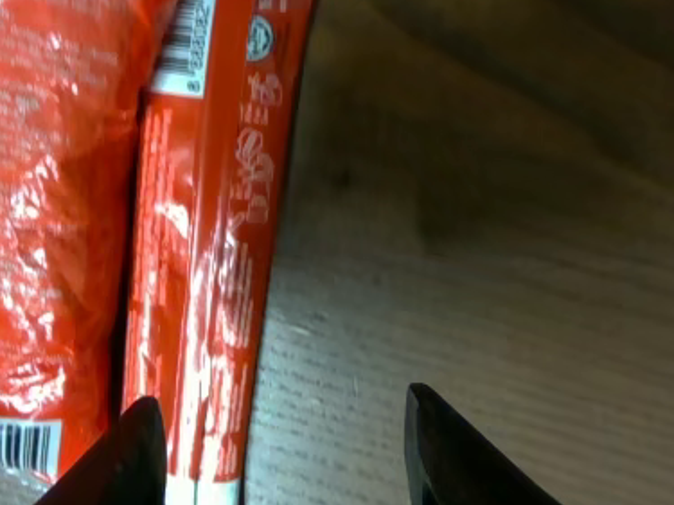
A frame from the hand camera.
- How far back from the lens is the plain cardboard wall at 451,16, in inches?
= Not in view
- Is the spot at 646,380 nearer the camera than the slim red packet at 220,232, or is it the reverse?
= slim red packet at 220,232
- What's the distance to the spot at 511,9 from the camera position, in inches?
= 4.5
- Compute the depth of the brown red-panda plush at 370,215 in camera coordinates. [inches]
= No brown red-panda plush visible
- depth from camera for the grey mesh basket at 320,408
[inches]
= Not visible
